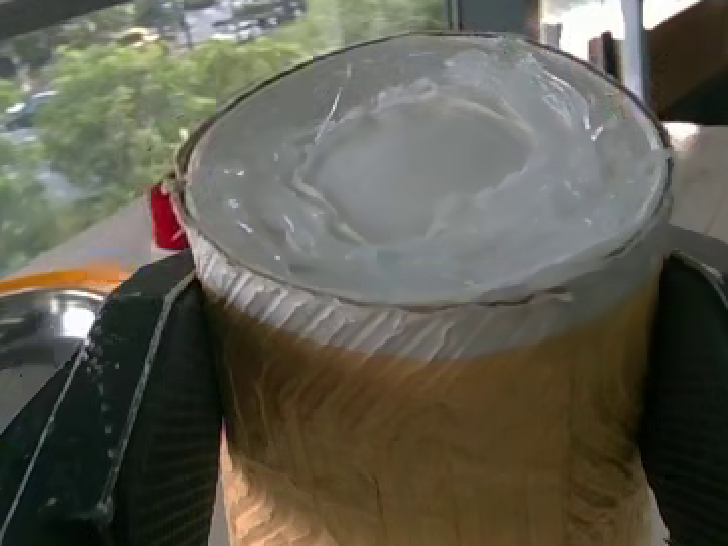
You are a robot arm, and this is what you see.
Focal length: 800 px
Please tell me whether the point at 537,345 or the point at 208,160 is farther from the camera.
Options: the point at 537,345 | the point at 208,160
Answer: the point at 208,160
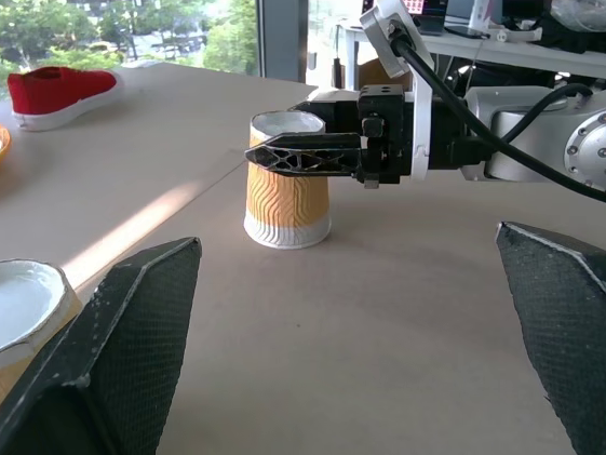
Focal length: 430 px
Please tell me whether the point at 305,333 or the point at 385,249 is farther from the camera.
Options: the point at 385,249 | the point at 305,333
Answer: the point at 385,249
